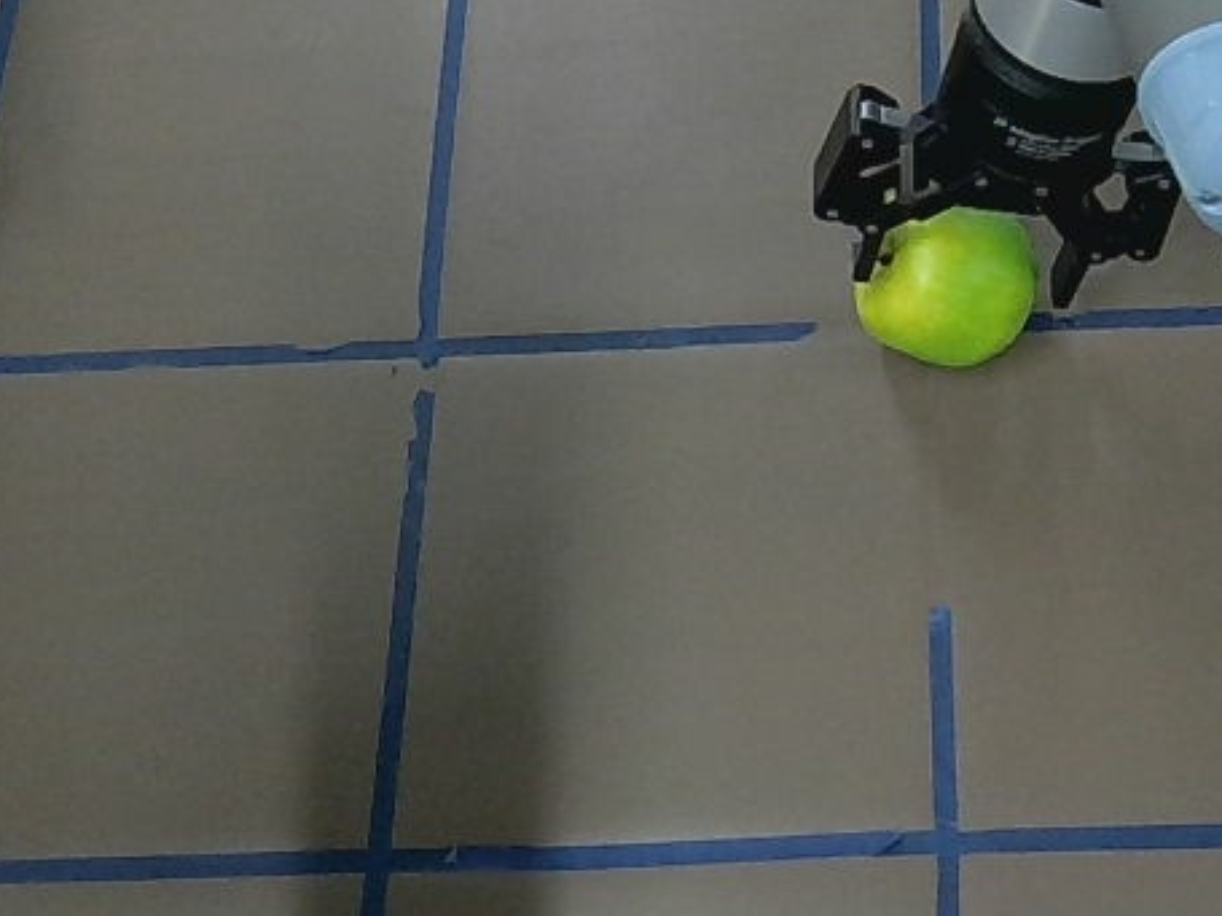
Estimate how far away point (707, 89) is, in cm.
94.5
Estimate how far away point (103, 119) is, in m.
0.95
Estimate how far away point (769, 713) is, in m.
0.81
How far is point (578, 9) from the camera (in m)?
0.97
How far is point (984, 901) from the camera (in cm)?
77.3
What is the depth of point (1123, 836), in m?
0.78
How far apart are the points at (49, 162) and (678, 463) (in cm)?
36.9
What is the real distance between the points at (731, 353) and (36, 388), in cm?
33.7
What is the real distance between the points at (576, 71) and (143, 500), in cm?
29.4
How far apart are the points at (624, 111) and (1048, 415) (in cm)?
26.8
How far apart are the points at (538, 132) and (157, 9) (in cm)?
22.4
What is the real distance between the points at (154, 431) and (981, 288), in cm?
39.9
